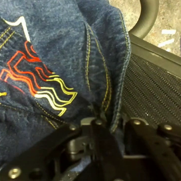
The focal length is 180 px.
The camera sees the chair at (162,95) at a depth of 20.8cm.
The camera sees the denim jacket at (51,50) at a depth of 16.9cm.
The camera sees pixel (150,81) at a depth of 21.7cm.
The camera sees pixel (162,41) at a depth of 116.9cm.
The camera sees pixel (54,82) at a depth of 18.5cm.
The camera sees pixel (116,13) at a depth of 20.7cm.
